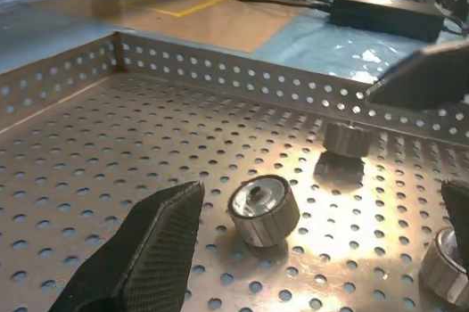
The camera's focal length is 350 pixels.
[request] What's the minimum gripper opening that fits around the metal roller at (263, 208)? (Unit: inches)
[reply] Roughly 1.3 inches
